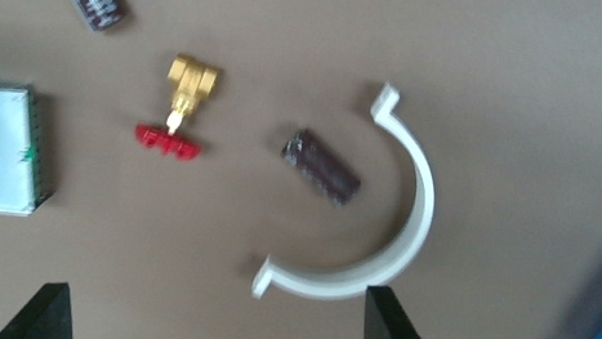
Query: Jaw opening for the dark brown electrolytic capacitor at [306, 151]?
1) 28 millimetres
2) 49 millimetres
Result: 1
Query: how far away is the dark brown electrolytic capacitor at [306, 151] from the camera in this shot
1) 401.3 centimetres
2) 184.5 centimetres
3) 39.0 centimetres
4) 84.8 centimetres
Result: 3
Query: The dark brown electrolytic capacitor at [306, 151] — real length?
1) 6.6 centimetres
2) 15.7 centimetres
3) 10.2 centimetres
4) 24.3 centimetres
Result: 1
